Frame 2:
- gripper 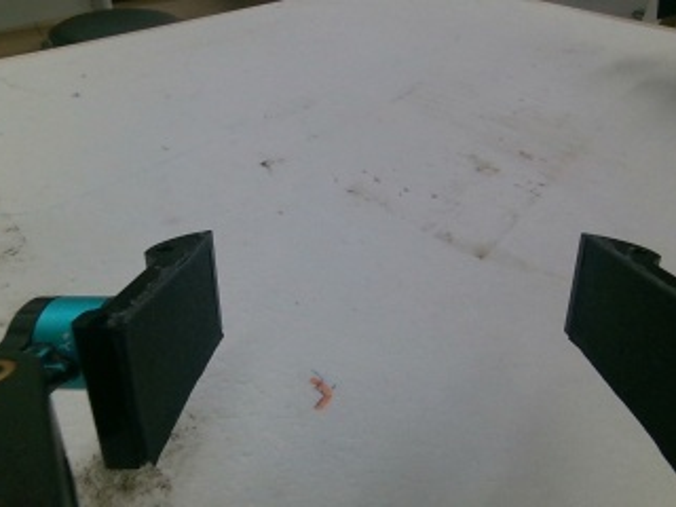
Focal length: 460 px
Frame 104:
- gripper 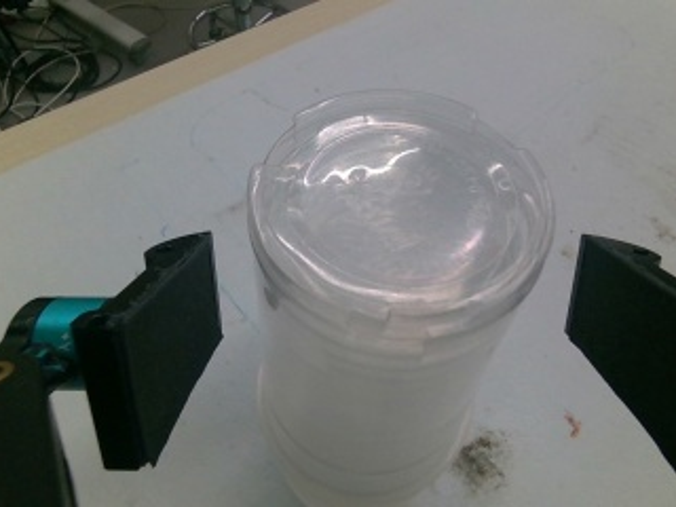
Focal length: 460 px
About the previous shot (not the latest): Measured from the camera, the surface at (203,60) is 0.36 meters away.
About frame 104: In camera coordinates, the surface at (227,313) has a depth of 0.26 meters.
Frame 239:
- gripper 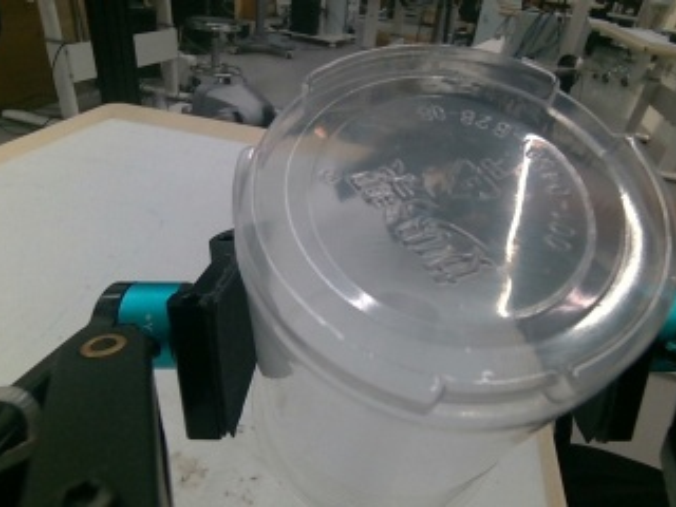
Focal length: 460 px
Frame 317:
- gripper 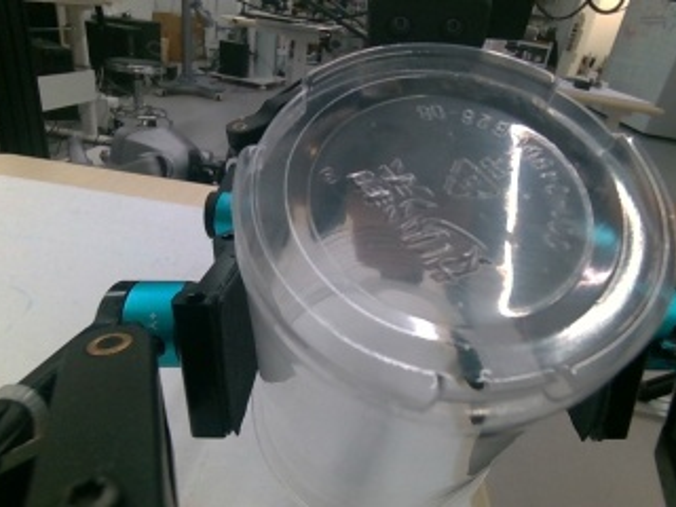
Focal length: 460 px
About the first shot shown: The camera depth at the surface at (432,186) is 0.23 meters.
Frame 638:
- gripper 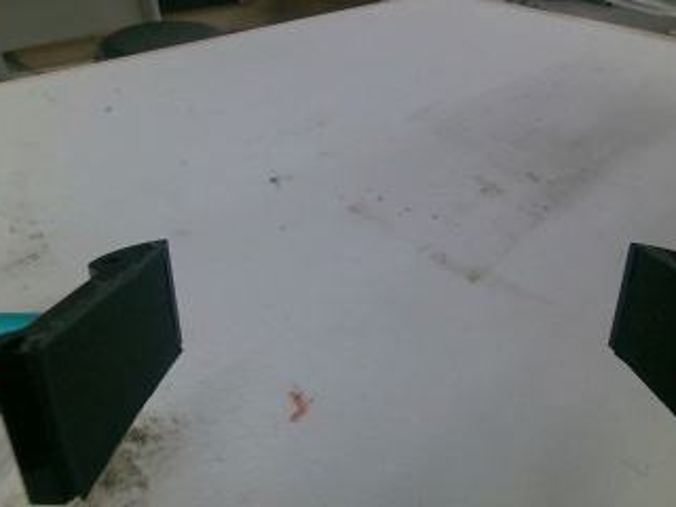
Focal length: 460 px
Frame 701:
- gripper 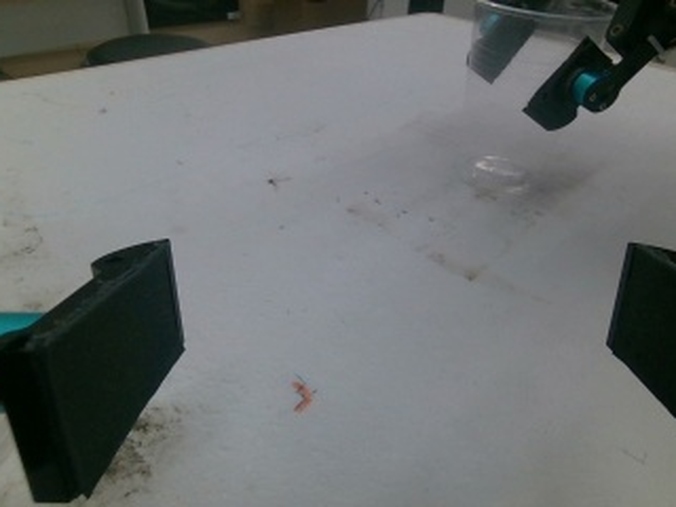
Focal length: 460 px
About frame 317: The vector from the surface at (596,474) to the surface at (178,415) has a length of 0.99 meters.
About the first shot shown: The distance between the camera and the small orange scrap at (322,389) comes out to 0.14 meters.
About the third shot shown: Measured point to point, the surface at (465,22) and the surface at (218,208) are 3.64 meters apart.
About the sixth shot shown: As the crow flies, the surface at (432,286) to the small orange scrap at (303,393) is 0.07 meters.
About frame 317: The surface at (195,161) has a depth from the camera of 2.05 meters.
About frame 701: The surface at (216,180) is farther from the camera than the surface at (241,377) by 0.10 meters.
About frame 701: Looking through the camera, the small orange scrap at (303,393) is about 0.15 meters away.
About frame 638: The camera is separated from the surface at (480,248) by 0.21 meters.
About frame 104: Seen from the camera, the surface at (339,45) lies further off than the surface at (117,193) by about 0.11 meters.
